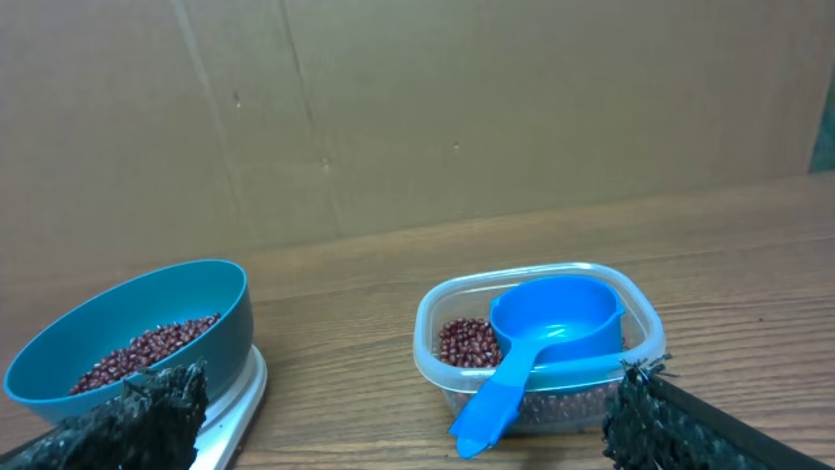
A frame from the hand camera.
1. Exercise: find the lateral displacement from the fingertips to the small blue scoop.
a. 11.1 centimetres left b. 11.1 centimetres right
b
2. Left or right of the gripper: the round glossy blue bowl near column 196, row 289?
a. right b. left
b
3. How far ahead of the fingertips, along the gripper's axis, is the round glossy blue bowl near column 196, row 289?
a. 101.3 centimetres b. 65.2 centimetres c. 27.0 centimetres d. 41.9 centimetres
c
4. How far away along the pointing direction is the small blue scoop from the gripper fingertips?
a. 20.6 centimetres b. 12.0 centimetres
a
